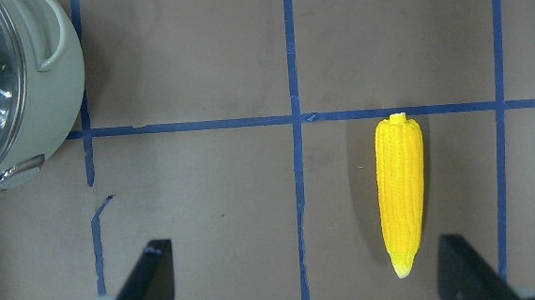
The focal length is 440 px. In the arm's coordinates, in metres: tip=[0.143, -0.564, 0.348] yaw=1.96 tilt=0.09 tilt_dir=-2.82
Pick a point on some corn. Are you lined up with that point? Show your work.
Corn: pixel (398, 138)
Spot straight below the gripper: (282, 136)
Error right in the image ≈ 0.122 m
Error up in the image ≈ 0.001 m
Image right, in the arm's axes = (cos(yaw), sin(yaw)) = (cos(1.96), sin(1.96)) = (-0.379, 0.925)
Image up, in the arm's axes = (-sin(yaw), cos(yaw)) = (-0.925, -0.379)
Move = error right × image right + error up × image up = 0.122 × (-0.379, 0.925) + 0.001 × (-0.925, -0.379) = (-0.047, 0.112) m
New position = tip + move = (0.143, -0.564) + (-0.047, 0.112) = (0.096, -0.452) m
Distance to move = √((-0.047)² + 0.112²) = 0.121 m
Lined up (within 0.02 m)? 0.121 ≥ 0.02, so no
